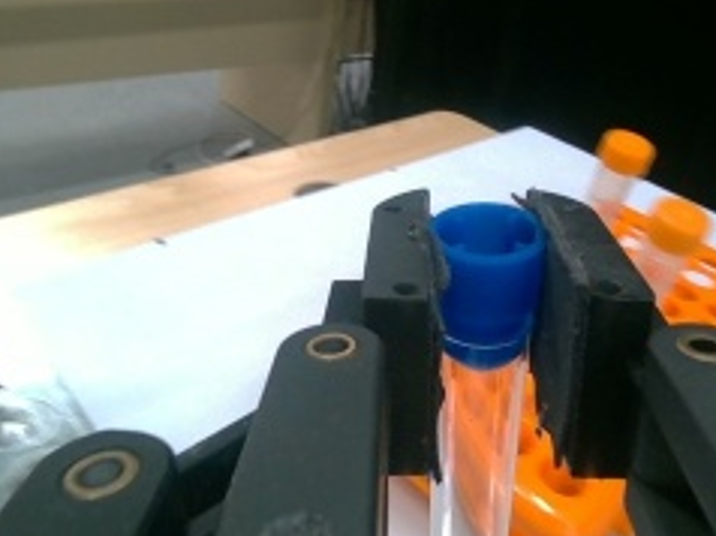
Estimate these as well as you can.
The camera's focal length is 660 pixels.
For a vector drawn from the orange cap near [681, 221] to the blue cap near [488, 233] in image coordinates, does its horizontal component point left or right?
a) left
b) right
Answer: a)
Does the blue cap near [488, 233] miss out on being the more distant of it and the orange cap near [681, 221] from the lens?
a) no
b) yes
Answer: b)
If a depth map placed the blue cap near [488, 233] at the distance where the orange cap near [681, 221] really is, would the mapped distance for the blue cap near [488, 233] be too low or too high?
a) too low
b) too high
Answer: b)
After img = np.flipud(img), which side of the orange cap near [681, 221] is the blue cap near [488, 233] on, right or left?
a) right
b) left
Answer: b)
